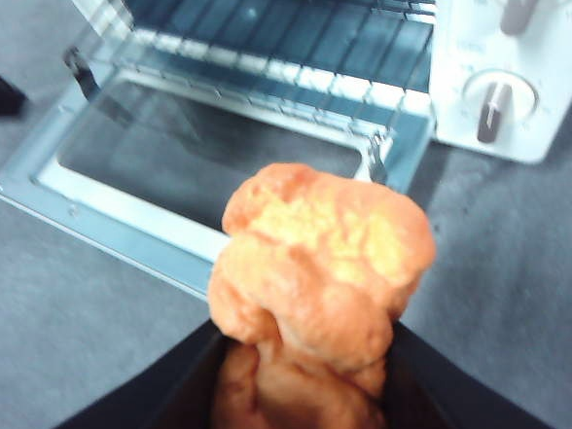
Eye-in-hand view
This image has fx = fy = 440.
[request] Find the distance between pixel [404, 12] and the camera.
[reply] Roughly 352 mm
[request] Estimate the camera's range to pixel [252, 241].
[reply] Roughly 99 mm
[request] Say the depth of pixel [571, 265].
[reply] Roughly 260 mm
